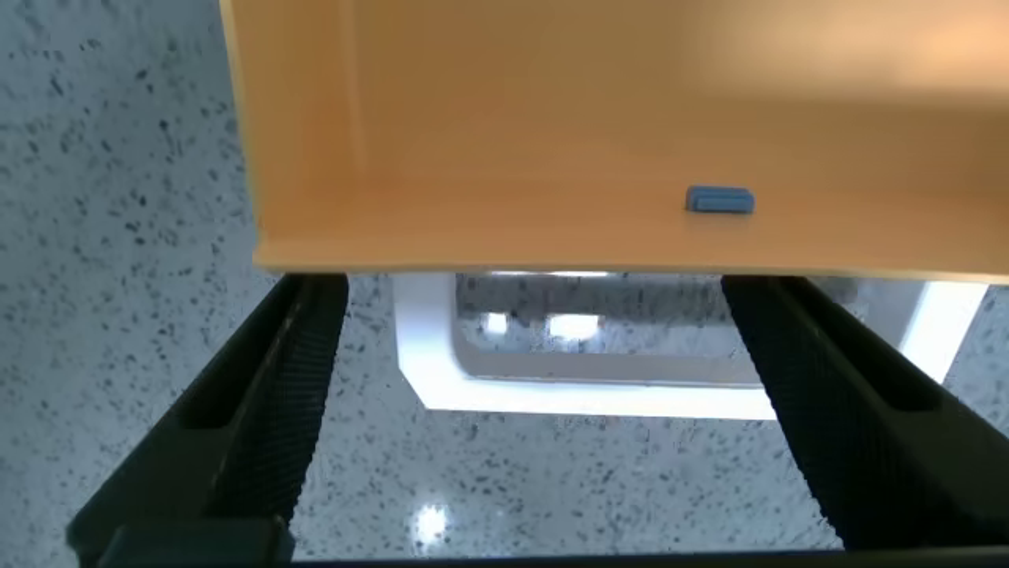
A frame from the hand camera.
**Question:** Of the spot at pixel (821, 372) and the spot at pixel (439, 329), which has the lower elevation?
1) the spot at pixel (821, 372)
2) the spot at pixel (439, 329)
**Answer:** 2

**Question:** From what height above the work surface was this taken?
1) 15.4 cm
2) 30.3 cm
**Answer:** 1

